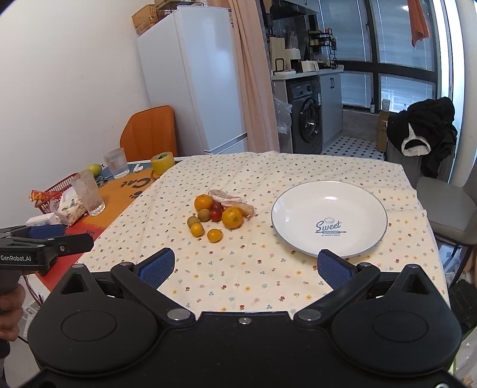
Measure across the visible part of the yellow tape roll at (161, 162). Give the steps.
Actual span ≈ 7.7 cm
Opposite edges: (152, 167), (174, 158)
Span in the image = √((174 − 152)² + (167 − 158)²) = 24 px
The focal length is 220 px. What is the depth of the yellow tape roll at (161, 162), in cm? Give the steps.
Distance = focal length × actual span / span in the image = 220 × 7.7 / 24 = 70.6 cm
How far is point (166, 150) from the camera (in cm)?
118.0
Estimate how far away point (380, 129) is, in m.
2.040
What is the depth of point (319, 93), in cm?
193.8
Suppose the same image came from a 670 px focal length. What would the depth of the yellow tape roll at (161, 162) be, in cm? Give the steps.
Distance = focal length × actual span / span in the image = 670 × 7.7 / 24 = 215.0 cm
